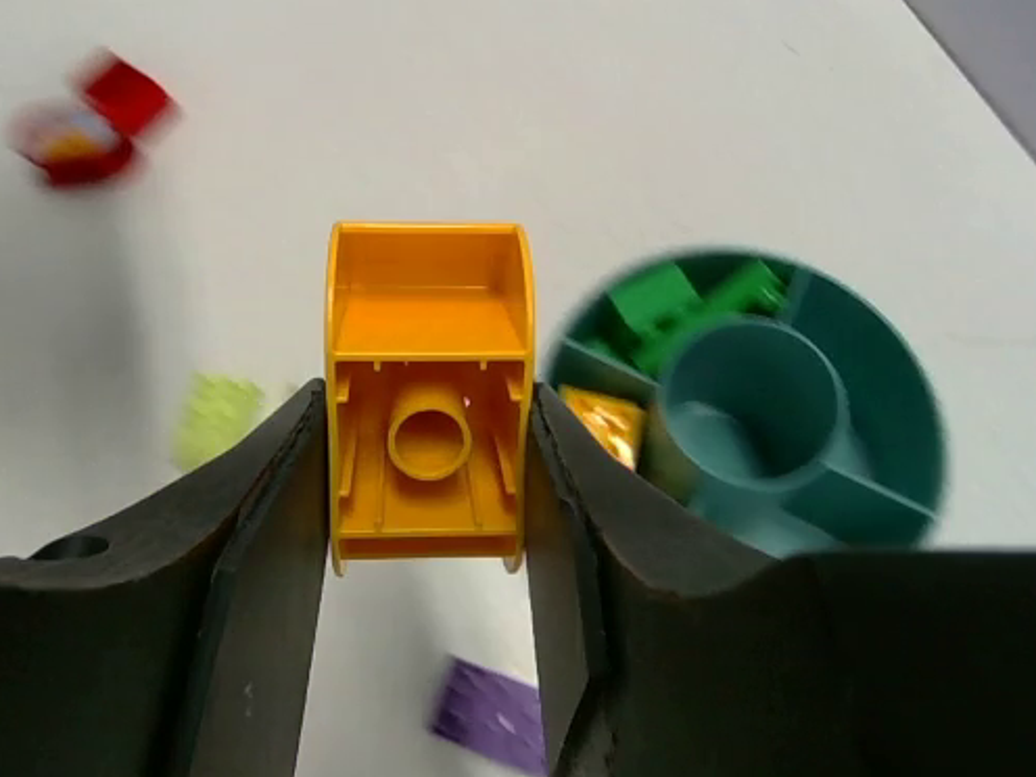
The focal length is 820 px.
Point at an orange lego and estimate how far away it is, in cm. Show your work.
Location: (431, 303)
Opposite edges: (430, 226), (430, 556)
Size in pixels = 556 - 226 = 330 px
Actual size: about 5.4 cm
Distance from the camera = focal length * actual size / size in pixels = 820 * 5.4 / 330 = 13.4 cm
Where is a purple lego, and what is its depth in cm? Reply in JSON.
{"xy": [487, 715], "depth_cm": 33.2}
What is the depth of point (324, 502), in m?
0.127
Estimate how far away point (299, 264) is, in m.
0.458
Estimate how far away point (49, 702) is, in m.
0.051
